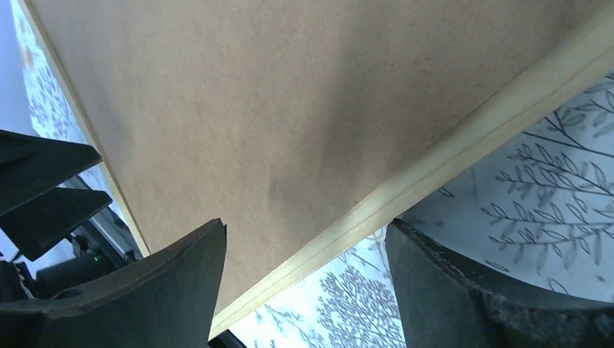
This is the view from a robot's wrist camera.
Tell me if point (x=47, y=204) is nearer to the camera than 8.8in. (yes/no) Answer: no
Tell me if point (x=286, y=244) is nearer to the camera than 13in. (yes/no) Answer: yes
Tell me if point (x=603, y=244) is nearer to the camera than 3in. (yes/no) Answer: no
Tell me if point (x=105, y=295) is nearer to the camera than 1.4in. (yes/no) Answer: no
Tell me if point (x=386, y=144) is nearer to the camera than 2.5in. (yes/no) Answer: no
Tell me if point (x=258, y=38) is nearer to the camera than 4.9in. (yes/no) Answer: no
